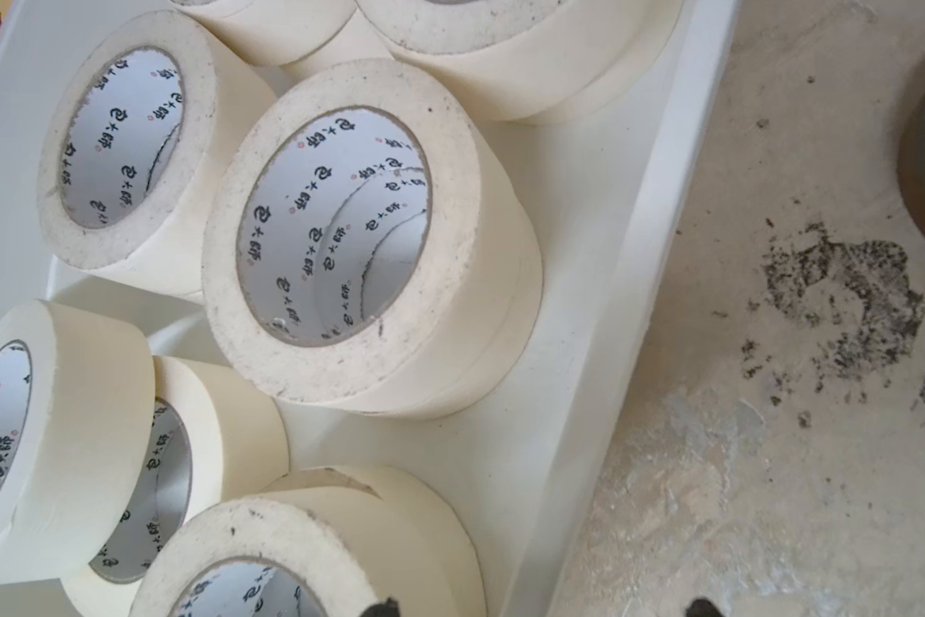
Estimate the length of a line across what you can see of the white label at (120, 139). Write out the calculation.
Real size: about 8.2 cm
Edge pixels: (83, 226), (159, 51)
Apparent size = sqrt((159 - 83)^2 + (226 - 51)^2) = 191 px
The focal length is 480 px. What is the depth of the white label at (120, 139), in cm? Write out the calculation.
Depth = focal length * real size / apparent size = 480 * 8.2 / 191 = 20.6 cm
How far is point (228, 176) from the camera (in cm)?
18.2
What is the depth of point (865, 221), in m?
0.18
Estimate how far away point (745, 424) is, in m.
0.18
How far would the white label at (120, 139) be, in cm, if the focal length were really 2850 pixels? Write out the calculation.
Depth = focal length * real size / apparent size = 2850 * 8.2 / 191 = 122.4 cm
